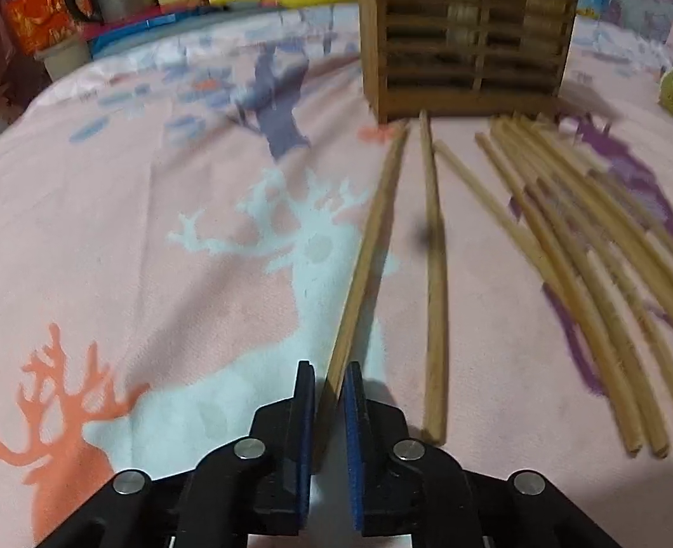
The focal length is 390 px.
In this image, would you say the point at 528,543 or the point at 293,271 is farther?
the point at 293,271

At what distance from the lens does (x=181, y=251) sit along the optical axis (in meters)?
0.172

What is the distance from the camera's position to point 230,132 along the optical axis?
23.8cm

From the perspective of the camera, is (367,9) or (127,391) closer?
(127,391)

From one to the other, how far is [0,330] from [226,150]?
0.169 meters

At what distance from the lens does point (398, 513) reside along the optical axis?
68 millimetres

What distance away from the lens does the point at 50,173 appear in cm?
23.4

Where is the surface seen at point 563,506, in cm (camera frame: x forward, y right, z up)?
(5.6, 4.4, -4.4)

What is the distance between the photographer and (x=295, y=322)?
146 mm

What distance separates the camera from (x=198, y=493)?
0.208ft

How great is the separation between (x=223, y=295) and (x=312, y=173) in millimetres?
87

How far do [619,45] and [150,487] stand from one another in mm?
749

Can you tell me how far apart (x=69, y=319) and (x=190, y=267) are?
0.064 m

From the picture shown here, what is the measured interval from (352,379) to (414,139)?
0.541 ft

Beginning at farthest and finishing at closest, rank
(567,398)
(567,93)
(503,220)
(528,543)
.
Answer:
1. (567,93)
2. (503,220)
3. (567,398)
4. (528,543)

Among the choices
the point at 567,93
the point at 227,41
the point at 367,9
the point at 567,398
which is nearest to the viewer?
the point at 567,398

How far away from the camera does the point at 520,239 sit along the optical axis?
0.171 meters

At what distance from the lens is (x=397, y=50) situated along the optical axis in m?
0.209

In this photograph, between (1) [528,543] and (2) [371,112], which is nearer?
(1) [528,543]

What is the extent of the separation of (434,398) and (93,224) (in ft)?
0.643

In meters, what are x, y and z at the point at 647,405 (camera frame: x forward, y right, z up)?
(0.112, 0.124, -0.052)

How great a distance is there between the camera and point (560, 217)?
0.180 meters

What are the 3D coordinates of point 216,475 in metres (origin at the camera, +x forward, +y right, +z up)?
(0.069, -0.024, -0.041)
